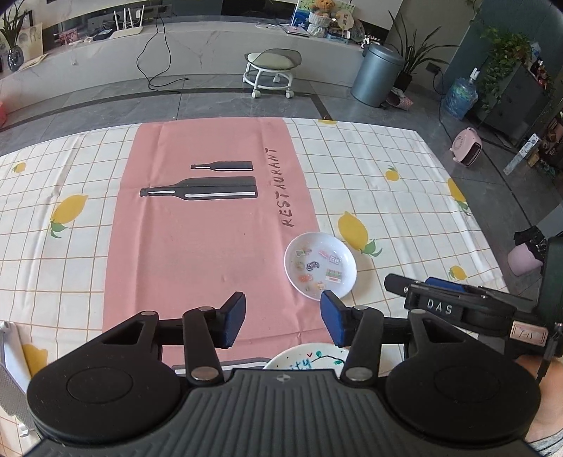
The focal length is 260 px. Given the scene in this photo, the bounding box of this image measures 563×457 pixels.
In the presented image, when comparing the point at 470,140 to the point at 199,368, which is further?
the point at 470,140

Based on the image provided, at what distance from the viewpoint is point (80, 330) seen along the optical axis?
23.3cm

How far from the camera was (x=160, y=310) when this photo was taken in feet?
0.90

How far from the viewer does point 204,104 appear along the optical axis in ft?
3.89

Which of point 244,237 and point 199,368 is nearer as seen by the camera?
point 199,368

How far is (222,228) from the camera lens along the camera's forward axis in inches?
13.80

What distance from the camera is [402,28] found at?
4.487ft

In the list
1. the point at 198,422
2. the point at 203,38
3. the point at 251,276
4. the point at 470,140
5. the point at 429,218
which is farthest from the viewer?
the point at 470,140

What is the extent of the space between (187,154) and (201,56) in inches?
50.52

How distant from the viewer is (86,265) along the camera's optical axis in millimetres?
277

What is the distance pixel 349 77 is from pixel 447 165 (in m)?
0.89

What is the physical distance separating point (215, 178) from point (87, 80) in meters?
1.58

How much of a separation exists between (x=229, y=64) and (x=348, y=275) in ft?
5.02

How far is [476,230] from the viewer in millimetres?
479

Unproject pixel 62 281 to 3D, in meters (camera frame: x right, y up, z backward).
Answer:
(-0.293, -0.062, -0.255)

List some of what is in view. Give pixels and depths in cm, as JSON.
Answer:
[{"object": "wheeled stool", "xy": [273, 72], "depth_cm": 127.8}, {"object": "grey bin", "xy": [377, 76], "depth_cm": 136.3}, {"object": "small white dish", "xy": [320, 264], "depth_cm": 34.9}, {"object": "pink heater", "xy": [466, 146], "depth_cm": 134.4}, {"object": "pink cloth", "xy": [211, 239], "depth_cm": 33.8}]

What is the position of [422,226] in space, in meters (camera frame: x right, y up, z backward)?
(0.259, 0.016, -0.440)

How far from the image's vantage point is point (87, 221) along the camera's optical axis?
0.31 m
